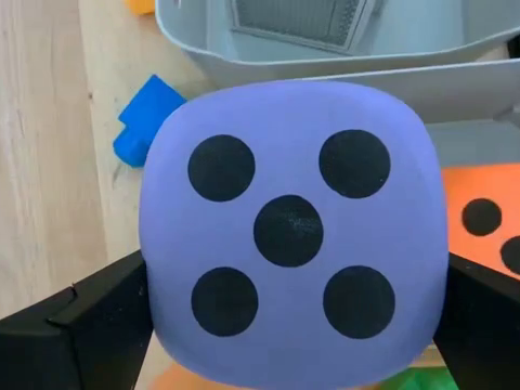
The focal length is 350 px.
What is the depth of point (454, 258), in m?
0.089
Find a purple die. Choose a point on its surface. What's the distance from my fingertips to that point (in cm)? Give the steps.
Where the fingertips would meet: at (285, 257), depth ≈ 10.9 cm
Purple die: at (295, 231), depth ≈ 8.2 cm
Forward = object depth - fingertip depth = 8.2 - 10.9 = -2.7 cm
Right of the fingertips ≈ 0.0 cm
Down from the fingertips ≈ -1.1 cm
Distance = √(forward² + right² + down²) = √((-2.7)² + 0.0² + (-1.1)²) = 2.9 cm
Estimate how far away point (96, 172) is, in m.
0.249
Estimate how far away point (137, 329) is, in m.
0.083
